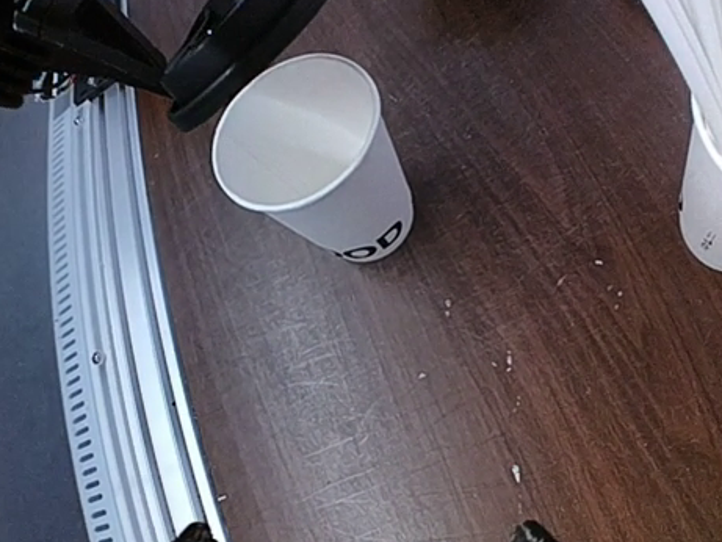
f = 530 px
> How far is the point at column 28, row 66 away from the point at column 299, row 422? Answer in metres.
0.260 m.
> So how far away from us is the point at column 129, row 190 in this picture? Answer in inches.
17.0 in.
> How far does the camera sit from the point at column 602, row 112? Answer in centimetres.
30.7 cm.
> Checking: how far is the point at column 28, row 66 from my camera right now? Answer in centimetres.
9.5 cm.
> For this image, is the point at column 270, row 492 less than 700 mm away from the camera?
Yes.
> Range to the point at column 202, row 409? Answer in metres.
0.339 m.
